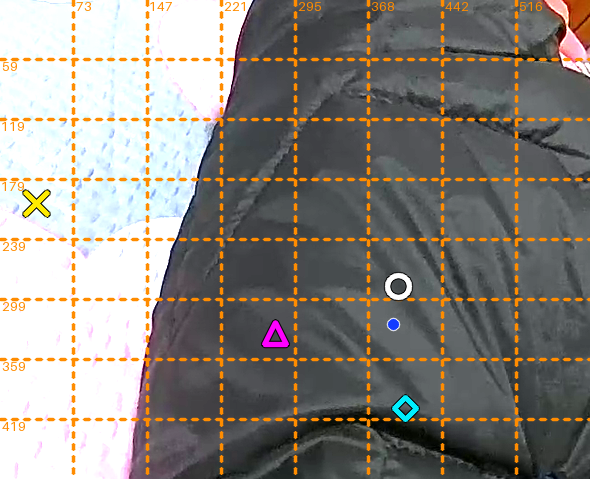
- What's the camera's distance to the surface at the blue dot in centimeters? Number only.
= 8.8
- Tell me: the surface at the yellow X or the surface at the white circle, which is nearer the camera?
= surface at the white circle
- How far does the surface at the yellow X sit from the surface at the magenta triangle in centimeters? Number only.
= 10.5
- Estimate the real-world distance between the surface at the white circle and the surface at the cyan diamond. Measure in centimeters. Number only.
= 2.1
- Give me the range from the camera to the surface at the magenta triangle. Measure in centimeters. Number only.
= 8.8
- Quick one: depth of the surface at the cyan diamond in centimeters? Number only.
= 7.9
